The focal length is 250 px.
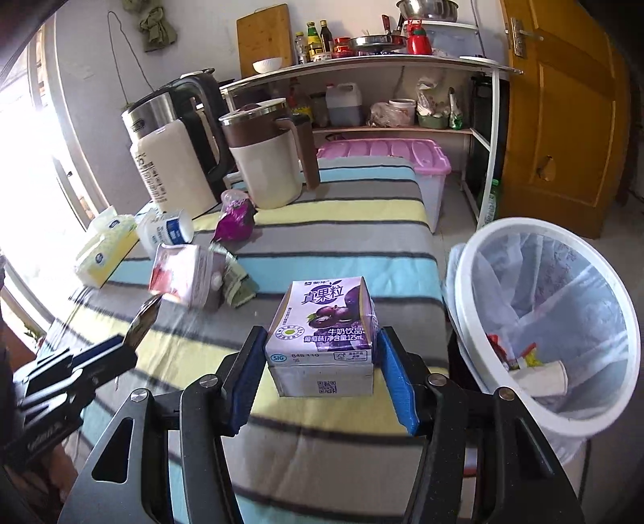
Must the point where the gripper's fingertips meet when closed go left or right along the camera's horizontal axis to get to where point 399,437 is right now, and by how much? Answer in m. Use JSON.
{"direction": "right", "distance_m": 0.046}

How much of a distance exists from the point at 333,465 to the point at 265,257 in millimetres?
198

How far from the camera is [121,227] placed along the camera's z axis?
316 mm

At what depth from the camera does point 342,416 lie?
0.131m

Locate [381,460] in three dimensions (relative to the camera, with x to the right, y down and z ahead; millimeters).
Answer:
(35, 107, 108)

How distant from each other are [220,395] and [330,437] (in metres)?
0.087

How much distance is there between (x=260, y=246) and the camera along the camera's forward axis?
26.5cm

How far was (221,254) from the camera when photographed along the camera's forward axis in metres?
0.210

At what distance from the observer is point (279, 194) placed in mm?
309

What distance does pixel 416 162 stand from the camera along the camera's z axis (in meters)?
0.788

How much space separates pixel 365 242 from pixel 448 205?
1.101 metres

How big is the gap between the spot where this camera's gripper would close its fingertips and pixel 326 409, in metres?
0.050

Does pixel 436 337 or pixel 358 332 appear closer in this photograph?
pixel 358 332

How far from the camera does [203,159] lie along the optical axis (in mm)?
323

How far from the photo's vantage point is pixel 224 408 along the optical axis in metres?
0.067

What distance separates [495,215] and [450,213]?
0.246 m

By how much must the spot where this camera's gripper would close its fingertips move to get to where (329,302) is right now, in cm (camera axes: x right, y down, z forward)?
(0.4, -1.9, 1.1)

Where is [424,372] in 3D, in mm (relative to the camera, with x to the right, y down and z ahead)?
(39, 38, 81)

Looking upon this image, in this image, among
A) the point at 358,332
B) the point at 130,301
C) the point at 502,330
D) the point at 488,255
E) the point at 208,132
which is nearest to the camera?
the point at 358,332

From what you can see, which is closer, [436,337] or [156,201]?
[436,337]

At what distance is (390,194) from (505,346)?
27.1 centimetres

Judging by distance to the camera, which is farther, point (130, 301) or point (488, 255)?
point (130, 301)

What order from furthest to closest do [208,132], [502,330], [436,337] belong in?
[208,132]
[502,330]
[436,337]

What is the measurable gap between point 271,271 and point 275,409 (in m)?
0.129

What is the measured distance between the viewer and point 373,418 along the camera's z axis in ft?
0.418

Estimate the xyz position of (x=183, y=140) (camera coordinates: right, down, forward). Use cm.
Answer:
(-19.9, -19.1, 28.5)

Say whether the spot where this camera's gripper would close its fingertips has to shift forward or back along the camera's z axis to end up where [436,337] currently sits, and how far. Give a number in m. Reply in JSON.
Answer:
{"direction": "forward", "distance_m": 0.028}
